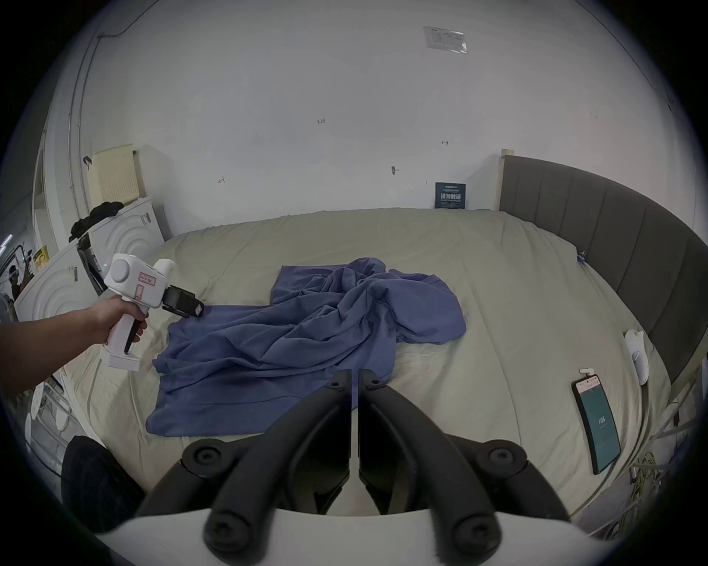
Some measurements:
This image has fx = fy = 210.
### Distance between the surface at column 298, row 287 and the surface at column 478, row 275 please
394 mm

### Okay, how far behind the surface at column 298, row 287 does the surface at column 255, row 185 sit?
591 mm

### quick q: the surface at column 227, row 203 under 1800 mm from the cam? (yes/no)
yes

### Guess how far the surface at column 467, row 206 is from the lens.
1011 mm

